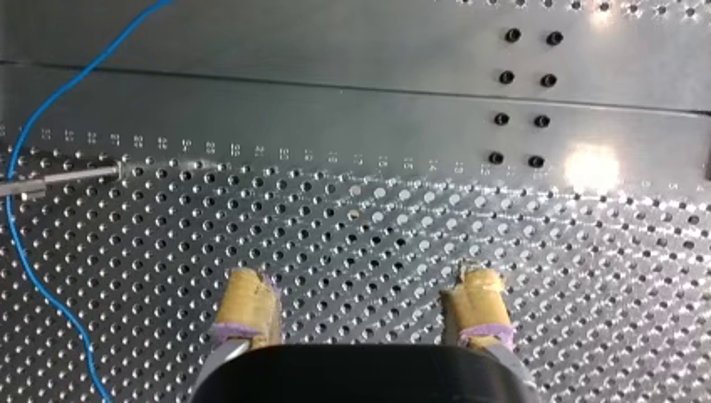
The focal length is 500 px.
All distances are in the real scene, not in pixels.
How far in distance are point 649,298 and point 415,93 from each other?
0.803 ft

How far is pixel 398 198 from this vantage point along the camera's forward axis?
0.403 metres

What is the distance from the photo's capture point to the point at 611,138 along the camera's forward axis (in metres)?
0.381

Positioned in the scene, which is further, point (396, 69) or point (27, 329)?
point (27, 329)

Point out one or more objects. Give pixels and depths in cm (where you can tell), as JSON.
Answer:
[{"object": "cable", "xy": [27, 125]}, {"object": "post", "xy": [57, 178], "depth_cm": 34.5}]

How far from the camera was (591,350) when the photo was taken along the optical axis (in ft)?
1.346

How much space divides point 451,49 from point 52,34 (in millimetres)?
316

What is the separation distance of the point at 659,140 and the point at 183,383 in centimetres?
43.5

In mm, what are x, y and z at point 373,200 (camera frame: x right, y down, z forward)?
(12, -12, 405)

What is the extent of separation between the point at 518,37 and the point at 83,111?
347 mm

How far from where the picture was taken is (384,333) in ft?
1.388

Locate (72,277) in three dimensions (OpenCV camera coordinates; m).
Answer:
(-0.247, 0.054, 0.441)

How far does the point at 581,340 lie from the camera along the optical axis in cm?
41.0

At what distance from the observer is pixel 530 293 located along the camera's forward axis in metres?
0.407

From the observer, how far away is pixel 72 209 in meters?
0.427

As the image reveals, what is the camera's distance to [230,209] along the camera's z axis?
41.7 cm

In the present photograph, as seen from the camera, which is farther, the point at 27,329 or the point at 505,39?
the point at 27,329

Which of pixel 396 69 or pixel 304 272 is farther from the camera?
pixel 304 272
